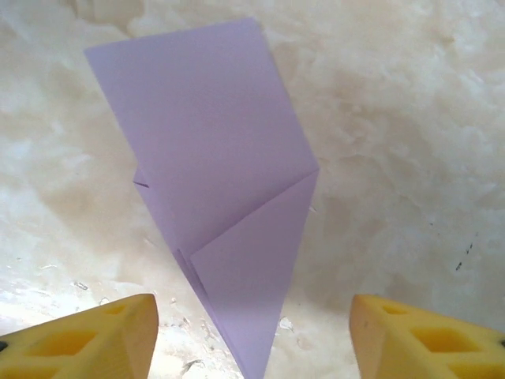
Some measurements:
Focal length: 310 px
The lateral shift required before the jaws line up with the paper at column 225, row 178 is 1.6 cm left.
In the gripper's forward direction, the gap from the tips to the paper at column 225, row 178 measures 9.8 cm.
